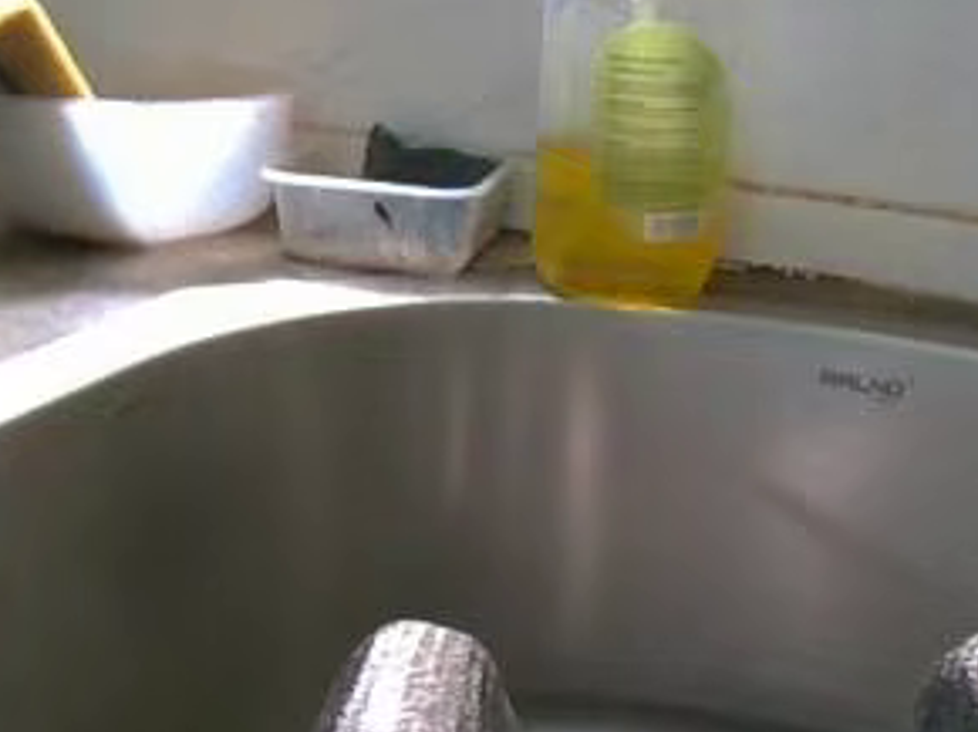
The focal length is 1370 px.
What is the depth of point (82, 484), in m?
0.387
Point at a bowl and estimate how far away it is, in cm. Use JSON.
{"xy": [129, 173], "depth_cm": 49.2}
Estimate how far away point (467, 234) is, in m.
0.504
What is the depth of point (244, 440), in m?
0.446
